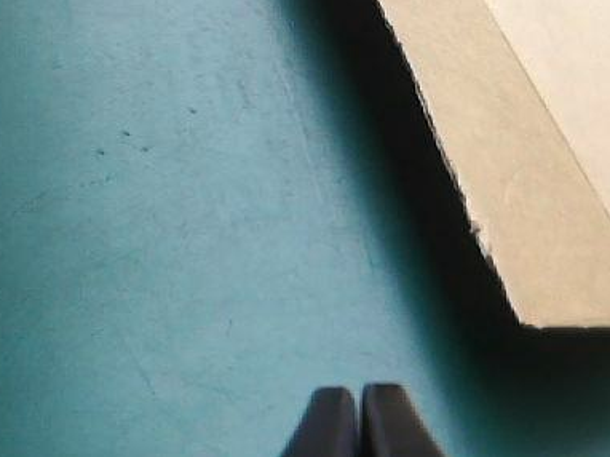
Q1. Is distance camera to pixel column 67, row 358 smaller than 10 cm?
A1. Nope

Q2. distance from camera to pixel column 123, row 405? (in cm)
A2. About 26.3 cm

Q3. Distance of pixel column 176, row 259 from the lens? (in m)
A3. About 0.293 m

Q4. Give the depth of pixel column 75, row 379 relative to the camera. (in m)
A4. About 0.264 m

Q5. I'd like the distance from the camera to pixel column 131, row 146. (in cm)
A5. About 31.5 cm

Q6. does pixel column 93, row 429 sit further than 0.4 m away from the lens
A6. Nope

